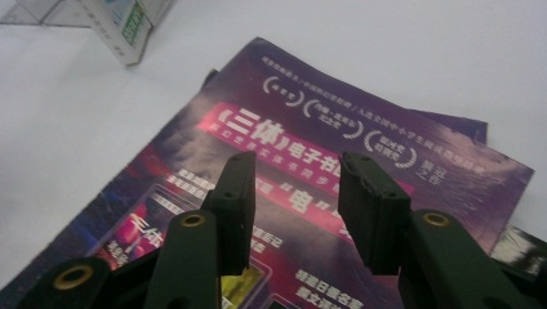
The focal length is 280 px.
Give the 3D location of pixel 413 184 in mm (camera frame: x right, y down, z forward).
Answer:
(71, 15, 142)

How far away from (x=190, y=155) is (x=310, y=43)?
0.139 m

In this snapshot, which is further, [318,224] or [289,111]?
[289,111]

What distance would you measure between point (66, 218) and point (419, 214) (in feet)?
0.734

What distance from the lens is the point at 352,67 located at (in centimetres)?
21.4

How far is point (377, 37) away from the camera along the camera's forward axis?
8.81 inches

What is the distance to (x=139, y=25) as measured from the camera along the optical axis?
0.262 meters

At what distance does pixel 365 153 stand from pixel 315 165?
1.11 inches

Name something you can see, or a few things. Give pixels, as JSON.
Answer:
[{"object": "clear acrylic rack", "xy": [40, 9]}]

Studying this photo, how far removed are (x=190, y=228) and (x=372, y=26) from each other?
0.230m

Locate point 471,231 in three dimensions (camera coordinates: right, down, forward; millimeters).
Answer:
(92, 35, 129)

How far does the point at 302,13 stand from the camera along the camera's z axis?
254 millimetres

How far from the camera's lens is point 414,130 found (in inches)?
6.09

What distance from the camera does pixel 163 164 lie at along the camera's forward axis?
0.174 m

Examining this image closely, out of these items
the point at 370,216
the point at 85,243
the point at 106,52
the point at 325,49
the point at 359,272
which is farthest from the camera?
the point at 106,52

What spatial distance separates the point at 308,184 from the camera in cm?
15.2

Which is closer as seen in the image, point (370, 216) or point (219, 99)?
point (370, 216)

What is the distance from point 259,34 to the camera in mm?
251
